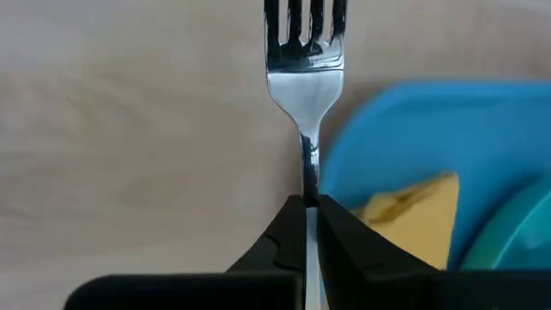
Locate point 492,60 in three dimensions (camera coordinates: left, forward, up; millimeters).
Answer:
(-173, 237, 76)

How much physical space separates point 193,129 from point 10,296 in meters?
0.10

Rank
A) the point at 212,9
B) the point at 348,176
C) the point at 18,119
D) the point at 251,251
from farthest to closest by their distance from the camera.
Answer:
1. the point at 348,176
2. the point at 212,9
3. the point at 18,119
4. the point at 251,251

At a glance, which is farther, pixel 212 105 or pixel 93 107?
pixel 212 105

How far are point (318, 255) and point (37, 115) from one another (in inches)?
4.54

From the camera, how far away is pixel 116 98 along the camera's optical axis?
0.12m

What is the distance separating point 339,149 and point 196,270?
3.91 inches

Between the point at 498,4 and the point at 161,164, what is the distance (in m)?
0.26

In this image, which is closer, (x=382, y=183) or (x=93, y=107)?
(x=93, y=107)

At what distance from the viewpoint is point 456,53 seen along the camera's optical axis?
0.21 meters

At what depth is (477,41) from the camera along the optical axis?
0.730 ft

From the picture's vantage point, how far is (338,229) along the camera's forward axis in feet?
0.26

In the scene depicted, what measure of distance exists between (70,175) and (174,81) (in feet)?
0.19

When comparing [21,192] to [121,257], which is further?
[121,257]

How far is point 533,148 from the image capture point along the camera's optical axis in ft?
0.98

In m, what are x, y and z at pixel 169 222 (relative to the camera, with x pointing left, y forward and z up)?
(0.052, 0.149, -0.033)

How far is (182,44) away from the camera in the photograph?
13.1cm

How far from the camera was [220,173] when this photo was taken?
0.15 metres

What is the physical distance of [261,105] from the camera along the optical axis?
0.510ft

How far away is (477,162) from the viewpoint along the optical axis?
0.26 metres

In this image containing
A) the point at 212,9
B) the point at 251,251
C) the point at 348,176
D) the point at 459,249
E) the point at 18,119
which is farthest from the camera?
the point at 459,249

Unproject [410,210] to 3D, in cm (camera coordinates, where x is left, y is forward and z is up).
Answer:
(-8.9, 19.8, -3.7)

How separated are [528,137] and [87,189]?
362 millimetres
